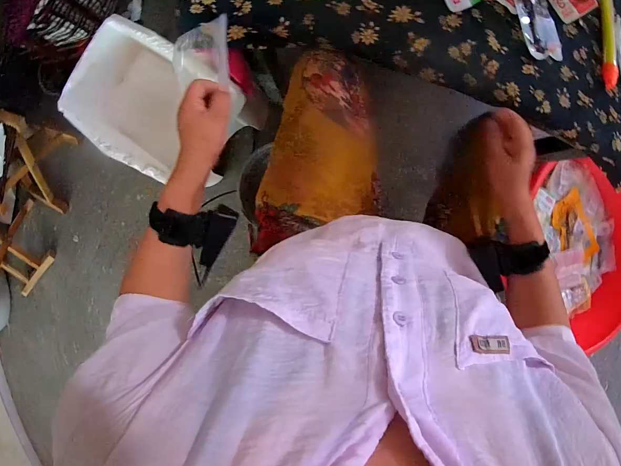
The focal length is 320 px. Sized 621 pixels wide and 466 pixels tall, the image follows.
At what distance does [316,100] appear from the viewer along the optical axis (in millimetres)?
377

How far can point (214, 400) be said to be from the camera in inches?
6.27

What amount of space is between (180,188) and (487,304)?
308mm

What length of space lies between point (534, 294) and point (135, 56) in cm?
79.0

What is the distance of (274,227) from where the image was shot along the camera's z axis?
16.67 inches

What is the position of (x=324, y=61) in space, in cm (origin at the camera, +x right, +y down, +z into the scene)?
(1.5, -21.9, 36.9)

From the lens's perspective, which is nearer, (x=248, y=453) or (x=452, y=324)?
(x=248, y=453)

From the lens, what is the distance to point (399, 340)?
19.6 centimetres

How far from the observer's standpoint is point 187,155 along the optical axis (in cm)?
30.8

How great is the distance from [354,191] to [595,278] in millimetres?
980

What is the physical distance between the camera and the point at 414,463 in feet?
0.449

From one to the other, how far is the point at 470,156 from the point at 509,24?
0.215m

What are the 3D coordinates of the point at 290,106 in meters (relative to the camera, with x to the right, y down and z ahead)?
(-0.028, -0.162, 0.392)

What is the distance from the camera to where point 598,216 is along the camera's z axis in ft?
2.449

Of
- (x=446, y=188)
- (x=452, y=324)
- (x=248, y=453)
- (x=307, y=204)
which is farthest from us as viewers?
(x=446, y=188)

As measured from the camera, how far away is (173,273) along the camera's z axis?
0.344 metres

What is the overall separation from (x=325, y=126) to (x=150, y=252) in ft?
0.861

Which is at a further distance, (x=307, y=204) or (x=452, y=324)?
(x=307, y=204)

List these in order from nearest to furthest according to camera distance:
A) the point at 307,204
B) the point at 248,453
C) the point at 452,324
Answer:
the point at 248,453 < the point at 452,324 < the point at 307,204

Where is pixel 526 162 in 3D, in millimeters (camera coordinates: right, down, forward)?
(239, -76, 290)

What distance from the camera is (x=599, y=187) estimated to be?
73.6 cm

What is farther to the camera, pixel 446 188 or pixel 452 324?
pixel 446 188

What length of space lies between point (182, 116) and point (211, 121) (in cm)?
3.3
